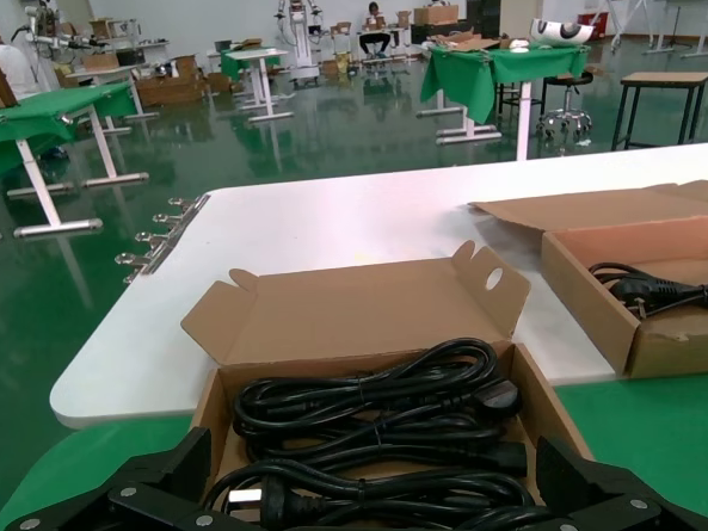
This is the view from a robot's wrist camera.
Please tell me the depth of point (x=388, y=54) as seen from the camera. I need it in metres. Answer in a sentence.

The z-distance from the camera to point (x=388, y=54) is 6.38 m.

whether point (x=506, y=69) is farther from the viewer than point (x=370, y=423)
Yes or no?

yes

What's the distance from my viewpoint to point (x=81, y=468)? I need it in metres. Answer in a sentence.

The camera sees point (x=81, y=468) at a depth of 0.35 m.

What is the distance between point (x=81, y=468) and point (x=388, y=54), measured point to point? I need it in metres. Answer in a sentence.

The vector from point (x=81, y=468) to point (x=388, y=54) has a length of 6.79 m.

